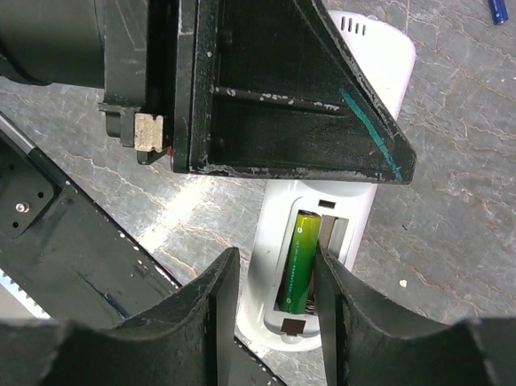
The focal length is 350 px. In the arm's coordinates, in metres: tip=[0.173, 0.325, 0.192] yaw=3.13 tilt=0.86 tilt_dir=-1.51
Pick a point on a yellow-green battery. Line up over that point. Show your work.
Yellow-green battery: pixel (308, 222)
Spot straight below the gripper: (274, 255)
Gap right in the image ≈ 0.015 m
Gap up in the image ≈ 0.015 m
Image right, in the arm's axes = (cos(yaw), sin(yaw)) = (cos(3.13), sin(3.13)) = (-1.000, 0.012)
Image up, in the arm's axes = (-sin(yaw), cos(yaw)) = (-0.012, -1.000)
Move = gap right × image right + gap up × image up = 0.015 × (-1.000, 0.012) + 0.015 × (-0.012, -1.000) = (-0.015, -0.015) m
Goal = tip + move = (0.173, 0.325) + (-0.015, -0.015) = (0.158, 0.310) m
Distance to move = √((-0.015)² + (-0.015)²) = 0.021 m
Lined up before moving (within 0.02 m)? 0.021 ≥ 0.02, so no
